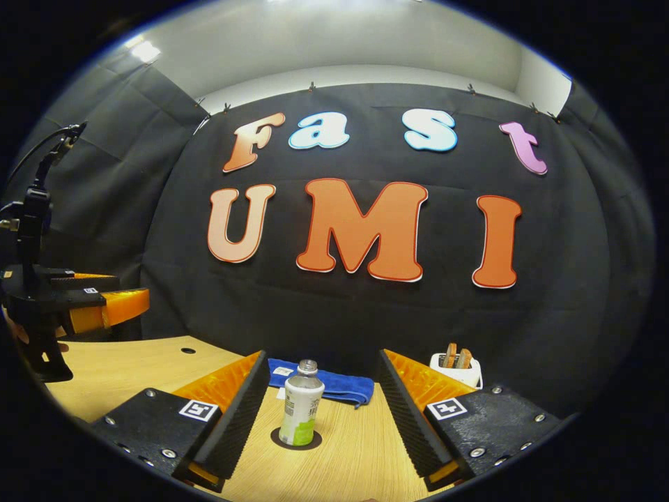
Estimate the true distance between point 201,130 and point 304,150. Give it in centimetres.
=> 84.6 centimetres
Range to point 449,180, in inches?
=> 21.2 inches
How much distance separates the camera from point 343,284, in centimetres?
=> 55.6 centimetres
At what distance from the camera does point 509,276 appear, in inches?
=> 17.4 inches
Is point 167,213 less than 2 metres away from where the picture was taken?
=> yes
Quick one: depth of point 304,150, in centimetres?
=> 70.5 centimetres
